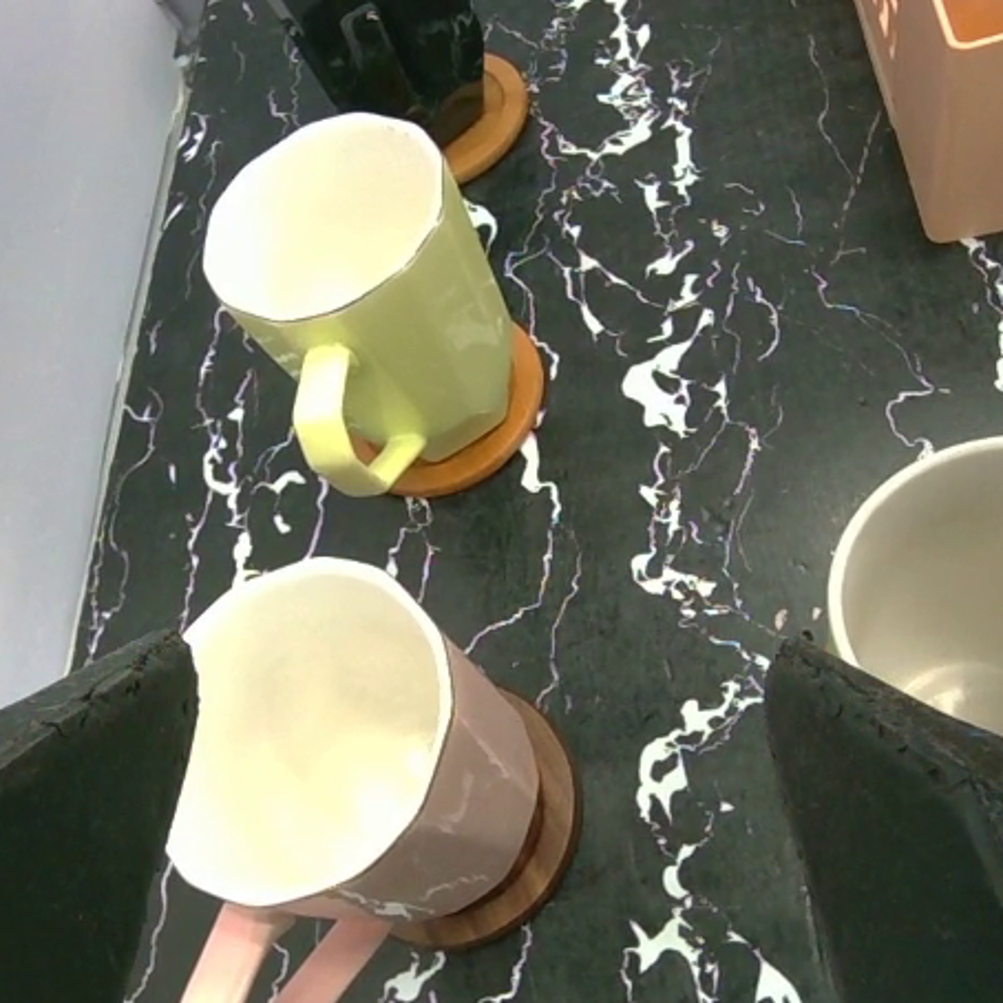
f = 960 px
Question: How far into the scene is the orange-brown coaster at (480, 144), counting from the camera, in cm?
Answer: 45.3cm.

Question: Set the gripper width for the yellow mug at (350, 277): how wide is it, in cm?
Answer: 7.7cm.

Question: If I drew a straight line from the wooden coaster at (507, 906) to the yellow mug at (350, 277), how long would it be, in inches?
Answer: 7.9in.

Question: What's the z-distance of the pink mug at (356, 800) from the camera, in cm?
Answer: 28.2cm.

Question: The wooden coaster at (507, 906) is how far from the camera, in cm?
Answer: 30.1cm.

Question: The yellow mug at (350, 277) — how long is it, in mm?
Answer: 122mm.

